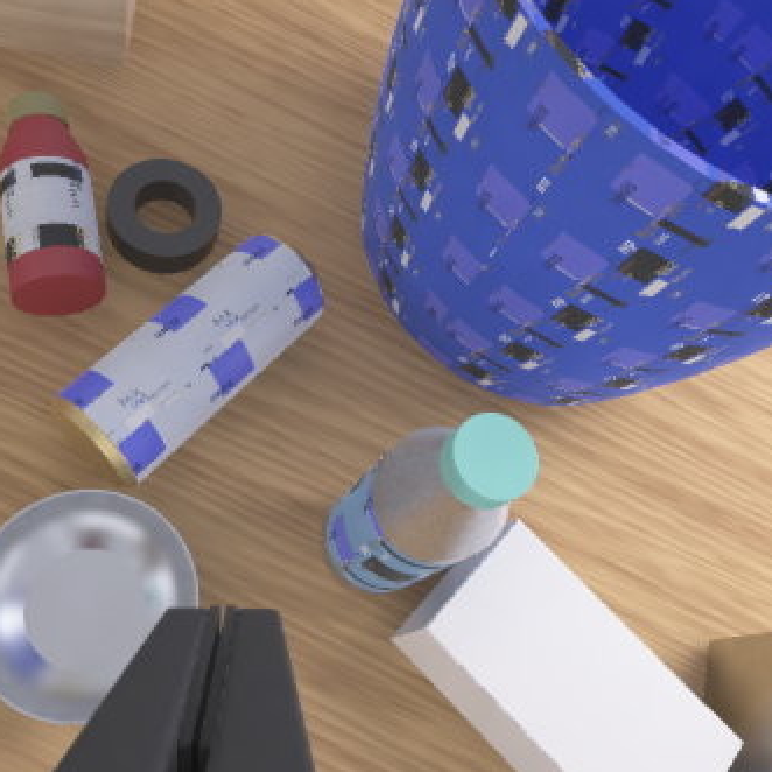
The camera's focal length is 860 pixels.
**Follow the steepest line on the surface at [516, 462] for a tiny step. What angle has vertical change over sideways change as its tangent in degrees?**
0°

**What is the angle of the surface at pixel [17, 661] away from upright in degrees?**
56°

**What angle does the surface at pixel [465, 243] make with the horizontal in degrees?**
85°

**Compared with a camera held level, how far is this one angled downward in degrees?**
63°

